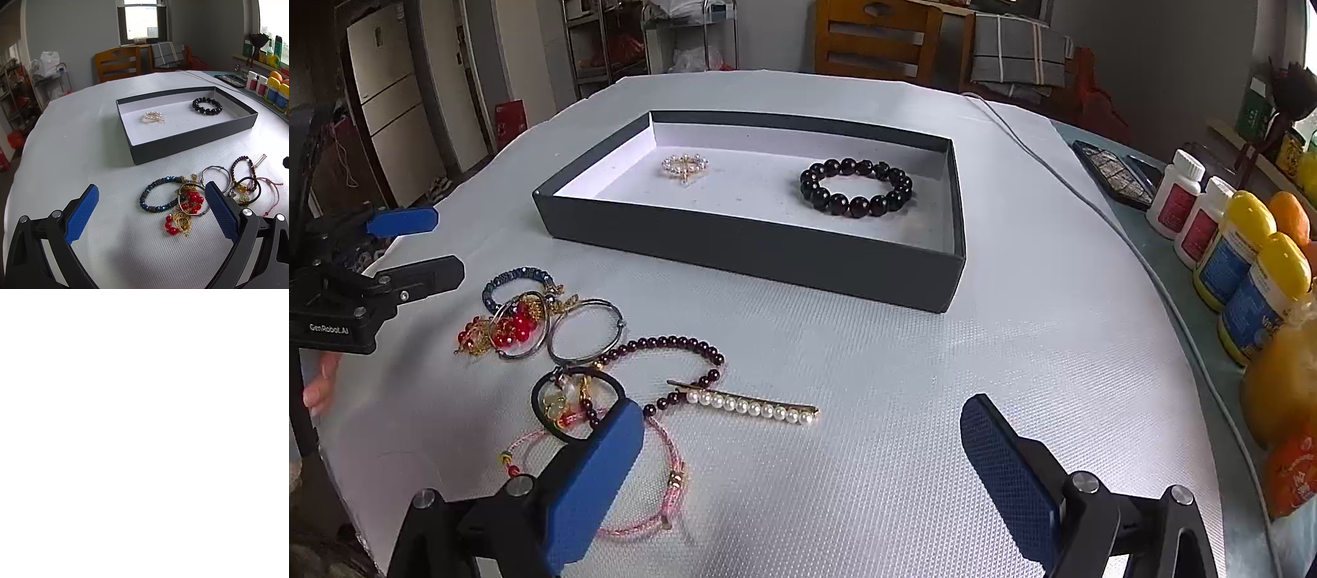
<question>Next: the spot at pixel (139,37) or the tray at (196,144), which is closer to the camera?</question>
<answer>The tray at (196,144).</answer>
<question>Distance between the table at (63,178) and the spot at pixel (76,167) please
(in cm) A rough figure will do.</question>
<answer>3 cm.</answer>
<question>So how far away from us is the table at (63,178) in this picture in cm? A rough figure will do.</question>
<answer>20 cm.</answer>
<question>Range to the spot at pixel (199,135) in cm? A rough figure will do.</question>
<answer>21 cm.</answer>
<question>Of the spot at pixel (147,47) and the spot at pixel (76,167), which is a longer way from the camera?</question>
<answer>The spot at pixel (147,47).</answer>
